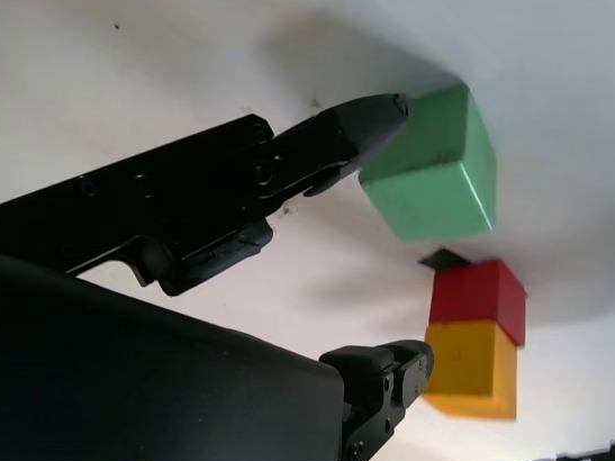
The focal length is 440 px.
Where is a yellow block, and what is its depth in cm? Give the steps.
Pixel: (473, 379)
Opposite edges: (468, 416), (474, 322)
Size in pixels = sqrt((474 - 468)^2 + (416 - 322)^2) = 94 px
Physical size ≈ 5.8 cm
Depth = focal length * physical size / size in pixels = 440 * 5.8 / 94 = 27.1 cm
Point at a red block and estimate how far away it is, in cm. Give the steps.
Pixel: (481, 291)
Opposite edges: (433, 294), (525, 305)
Size in pixels = sqrt((525 - 433)^2 + (305 - 294)^2) = 93 px
Physical size ≈ 6.1 cm
Depth = focal length * physical size / size in pixels = 440 * 6.1 / 93 = 28.9 cm
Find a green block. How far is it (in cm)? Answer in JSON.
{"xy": [431, 184], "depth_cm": 17.5}
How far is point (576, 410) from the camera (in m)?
0.499
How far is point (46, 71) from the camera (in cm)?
24.6
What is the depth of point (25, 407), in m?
0.049
